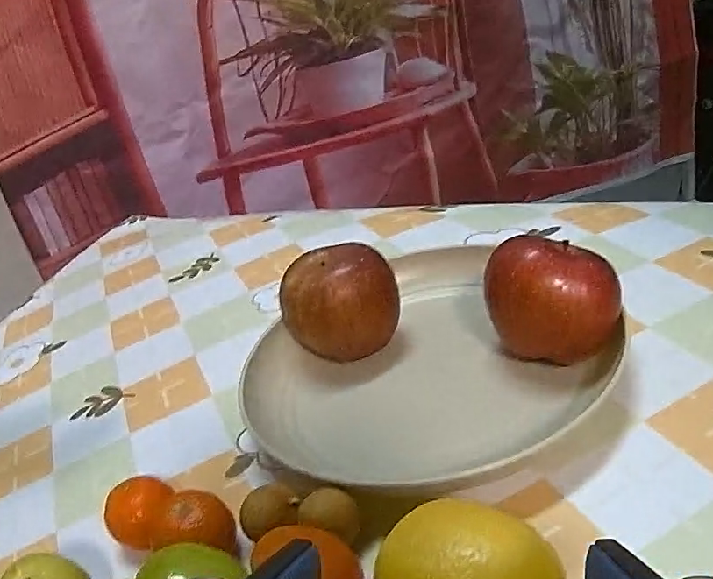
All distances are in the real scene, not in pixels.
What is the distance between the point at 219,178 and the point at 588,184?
0.675 m

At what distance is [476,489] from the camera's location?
26.3cm

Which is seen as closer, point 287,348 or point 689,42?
point 287,348

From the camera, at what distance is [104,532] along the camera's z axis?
29.9cm

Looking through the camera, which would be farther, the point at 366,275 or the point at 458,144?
the point at 458,144

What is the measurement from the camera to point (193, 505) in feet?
0.836

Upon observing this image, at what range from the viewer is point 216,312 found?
0.468m

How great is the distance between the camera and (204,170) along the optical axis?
940 mm

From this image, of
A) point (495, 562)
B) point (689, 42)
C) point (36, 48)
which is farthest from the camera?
point (689, 42)

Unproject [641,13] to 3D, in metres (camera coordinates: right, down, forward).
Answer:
(0.501, -0.533, 1.060)

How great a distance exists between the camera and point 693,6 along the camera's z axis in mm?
1080

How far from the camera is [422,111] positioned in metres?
1.018

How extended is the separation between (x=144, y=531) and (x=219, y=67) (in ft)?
2.481

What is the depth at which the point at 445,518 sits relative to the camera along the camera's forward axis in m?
0.193

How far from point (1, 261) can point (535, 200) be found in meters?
1.015

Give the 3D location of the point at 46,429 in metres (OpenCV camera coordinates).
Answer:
(-0.210, 0.085, 0.396)

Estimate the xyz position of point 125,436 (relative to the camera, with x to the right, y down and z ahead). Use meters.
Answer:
(-0.138, 0.082, 0.364)

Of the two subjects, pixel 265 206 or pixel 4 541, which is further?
pixel 265 206

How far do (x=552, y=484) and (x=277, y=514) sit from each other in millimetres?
114

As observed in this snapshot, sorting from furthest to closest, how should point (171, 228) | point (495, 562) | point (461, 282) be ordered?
point (171, 228) → point (461, 282) → point (495, 562)

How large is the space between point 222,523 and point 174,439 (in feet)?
0.355

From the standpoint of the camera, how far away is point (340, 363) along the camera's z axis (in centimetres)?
36.0

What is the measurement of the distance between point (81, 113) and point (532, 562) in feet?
2.812
